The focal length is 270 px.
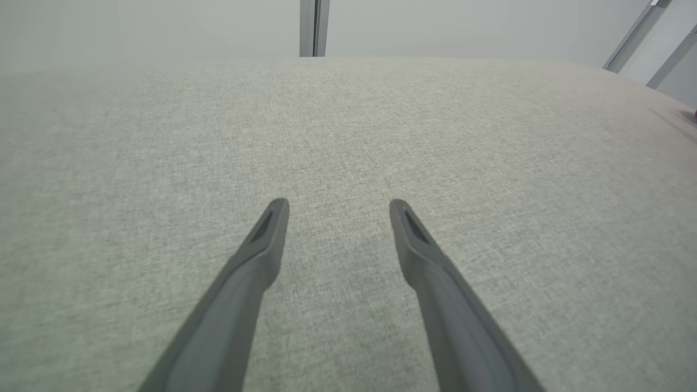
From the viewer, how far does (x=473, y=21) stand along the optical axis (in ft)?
2.132

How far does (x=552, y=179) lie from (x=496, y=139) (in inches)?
1.85

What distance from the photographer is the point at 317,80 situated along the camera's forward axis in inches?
9.34

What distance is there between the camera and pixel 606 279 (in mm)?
128

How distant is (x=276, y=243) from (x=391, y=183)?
0.278 ft

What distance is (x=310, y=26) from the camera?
0.545 meters

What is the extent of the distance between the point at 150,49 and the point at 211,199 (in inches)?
20.83

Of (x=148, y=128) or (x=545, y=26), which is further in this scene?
(x=545, y=26)

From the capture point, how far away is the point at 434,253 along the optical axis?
7.7cm

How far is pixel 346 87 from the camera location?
232 millimetres

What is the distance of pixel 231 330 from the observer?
0.060 metres

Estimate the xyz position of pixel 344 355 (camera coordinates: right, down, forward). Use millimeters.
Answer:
(-1, 60, 94)

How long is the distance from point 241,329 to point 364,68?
0.853ft

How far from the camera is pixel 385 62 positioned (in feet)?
0.938

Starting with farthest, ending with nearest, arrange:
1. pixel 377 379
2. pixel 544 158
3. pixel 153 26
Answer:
pixel 153 26, pixel 544 158, pixel 377 379

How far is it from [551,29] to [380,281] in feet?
3.143

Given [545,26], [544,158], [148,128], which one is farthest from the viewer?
[545,26]

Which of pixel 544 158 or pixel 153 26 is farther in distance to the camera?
pixel 153 26

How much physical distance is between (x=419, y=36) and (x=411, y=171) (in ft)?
2.002

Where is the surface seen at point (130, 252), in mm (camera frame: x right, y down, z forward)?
(-91, 27, 109)

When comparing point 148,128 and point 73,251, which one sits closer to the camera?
point 73,251

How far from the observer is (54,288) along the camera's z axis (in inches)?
3.76

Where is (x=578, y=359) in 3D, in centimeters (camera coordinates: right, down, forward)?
(9.4, 7.0, 10.3)
